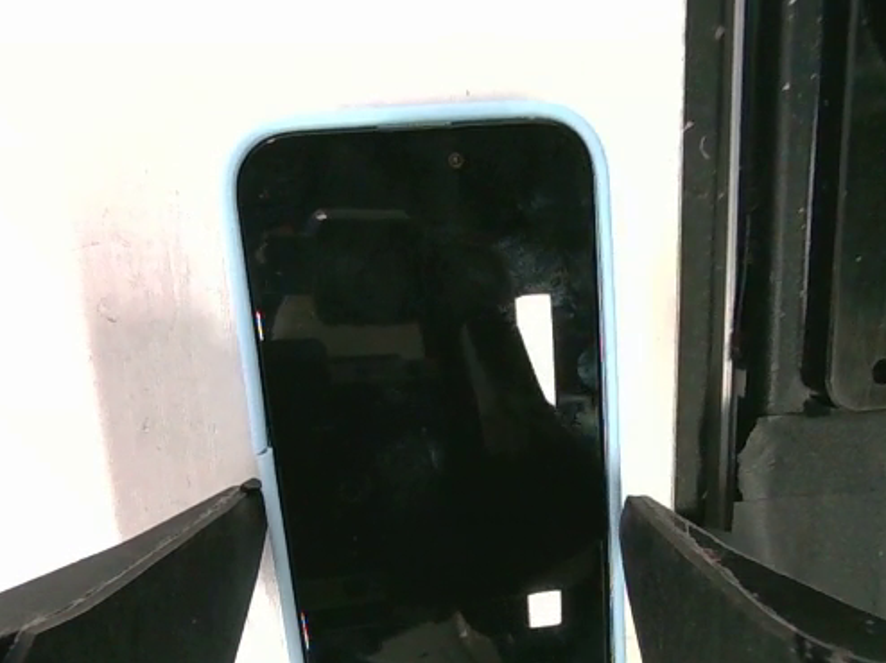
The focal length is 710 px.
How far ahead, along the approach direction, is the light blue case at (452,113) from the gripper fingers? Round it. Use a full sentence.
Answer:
Moving straight along its axis, the tool tip reaches the level of the light blue case after 0.06 m.
